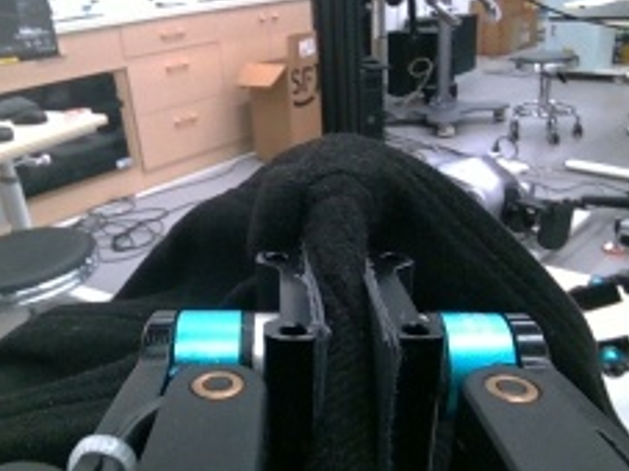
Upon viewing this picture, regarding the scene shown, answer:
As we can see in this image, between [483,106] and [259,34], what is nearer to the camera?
[259,34]

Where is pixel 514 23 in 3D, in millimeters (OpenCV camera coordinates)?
(1631, -1743, 5160)

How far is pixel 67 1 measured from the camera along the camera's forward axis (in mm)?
2989

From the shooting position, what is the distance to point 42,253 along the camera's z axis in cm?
122.0

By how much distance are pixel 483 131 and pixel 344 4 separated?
248.1cm

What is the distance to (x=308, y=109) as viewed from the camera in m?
3.271

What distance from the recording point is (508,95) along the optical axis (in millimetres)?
4162

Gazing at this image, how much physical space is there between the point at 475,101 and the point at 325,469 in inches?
167.93

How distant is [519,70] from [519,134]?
4.849ft

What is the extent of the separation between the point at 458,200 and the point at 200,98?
3.240 m

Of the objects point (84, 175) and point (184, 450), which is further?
point (84, 175)

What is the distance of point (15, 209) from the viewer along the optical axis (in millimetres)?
1908

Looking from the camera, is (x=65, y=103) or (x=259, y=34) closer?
(x=65, y=103)

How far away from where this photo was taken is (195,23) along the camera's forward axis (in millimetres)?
3102

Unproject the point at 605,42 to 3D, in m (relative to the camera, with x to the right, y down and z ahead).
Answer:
(2.102, -1.394, 4.580)

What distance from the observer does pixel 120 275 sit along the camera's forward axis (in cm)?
223.7

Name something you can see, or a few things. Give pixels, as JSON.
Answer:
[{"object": "black cap", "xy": [350, 247]}]

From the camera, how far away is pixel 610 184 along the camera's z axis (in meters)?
2.902
